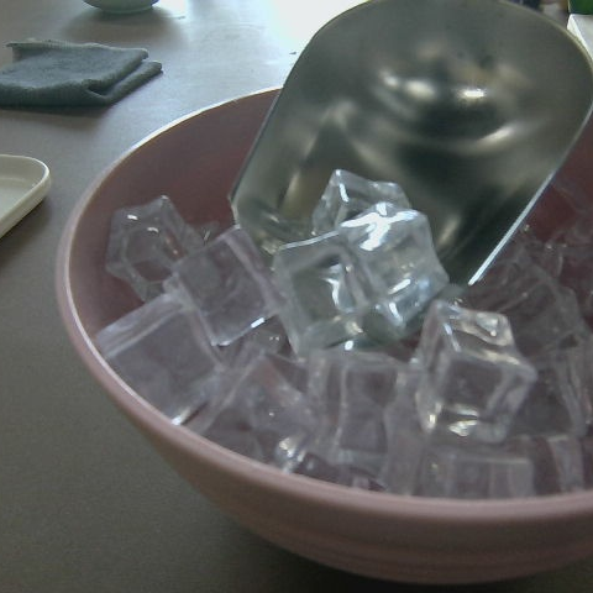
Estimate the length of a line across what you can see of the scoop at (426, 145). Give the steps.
Real size ~ 9.6 cm
Endpoints: (292, 71), (532, 204)
Apparent size = sqrt((532 - 292)**2 + (204 - 71)**2) = 274 px
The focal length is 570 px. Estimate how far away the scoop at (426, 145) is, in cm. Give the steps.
Depth = focal length * real size / apparent size = 570 * 9.6 / 274 = 20.0 cm
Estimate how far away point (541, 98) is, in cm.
19.8
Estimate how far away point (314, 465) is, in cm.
14.0
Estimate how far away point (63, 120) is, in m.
0.442
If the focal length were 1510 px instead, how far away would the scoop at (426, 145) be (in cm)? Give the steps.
Depth = focal length * real size / apparent size = 1510 * 9.6 / 274 = 52.9 cm
